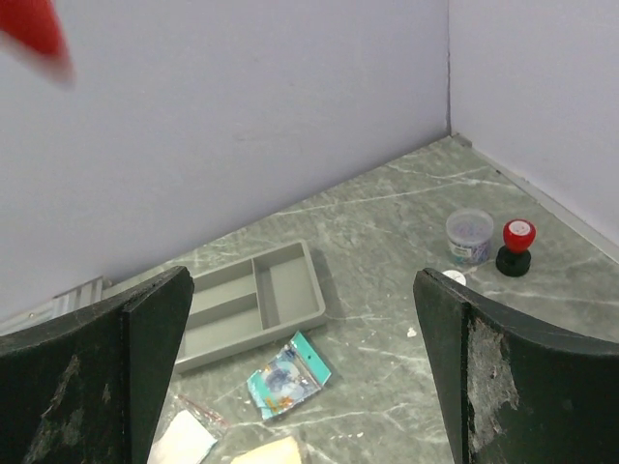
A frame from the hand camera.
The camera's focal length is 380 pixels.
Input: Does the gap between the lens and pixel (462,372) exceed 20 cm? (yes/no)
Output: No
Input: Does the gap between the lens and pixel (419,113) exceed 40 cm? (yes/no)
Output: Yes
Input: Does the gap between the lens and pixel (104,166) exceed 80 cm? (yes/no)
Output: No
Input: Does the gap between the lens and pixel (360,315) exceed 70 cm? (yes/no)
Output: No
Input: Does the gap between the lens and pixel (503,335) exceed 20 cm? (yes/no)
Output: No
Input: Does the gap between the lens and pixel (181,330) exceed 8 cm? (yes/no)
Output: Yes
Input: What's the camera's distance to pixel (89,35)? Round it.
Output: 47 cm
